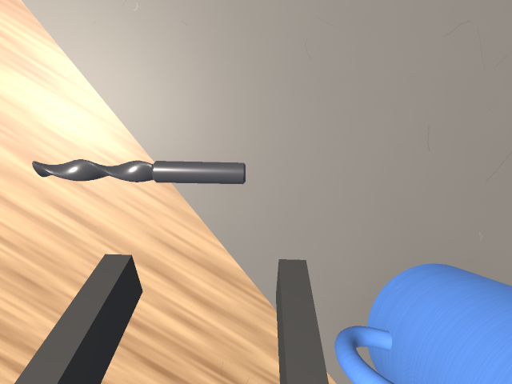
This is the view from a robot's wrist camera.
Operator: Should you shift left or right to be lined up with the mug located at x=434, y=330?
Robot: Right
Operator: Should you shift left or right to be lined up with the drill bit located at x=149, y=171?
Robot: Left
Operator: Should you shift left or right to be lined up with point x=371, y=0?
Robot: Right
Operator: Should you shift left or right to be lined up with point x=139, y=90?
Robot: Left
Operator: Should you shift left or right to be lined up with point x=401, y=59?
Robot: Right
